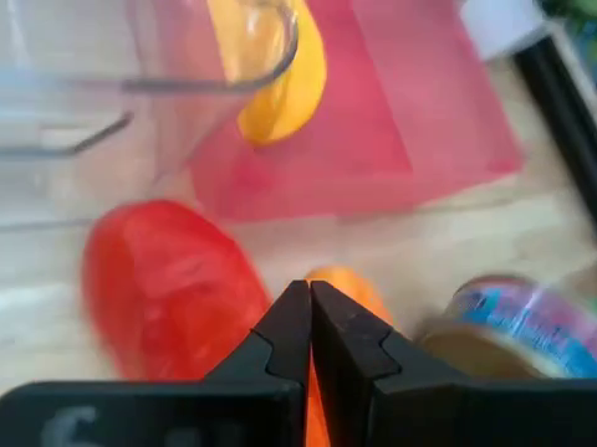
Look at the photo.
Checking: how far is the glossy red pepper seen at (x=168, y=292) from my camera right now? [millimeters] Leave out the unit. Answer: 132
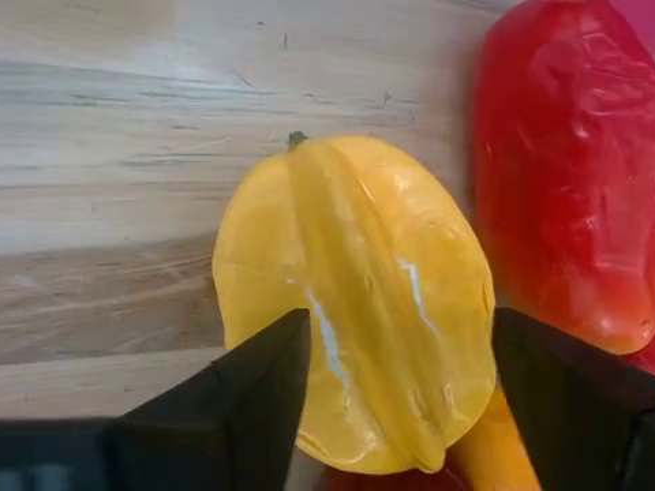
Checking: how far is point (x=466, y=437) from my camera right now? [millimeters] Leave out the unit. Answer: 154
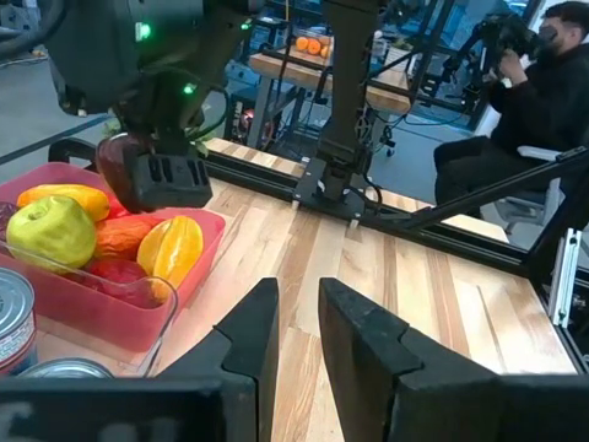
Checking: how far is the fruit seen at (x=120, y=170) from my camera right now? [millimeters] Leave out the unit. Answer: 300
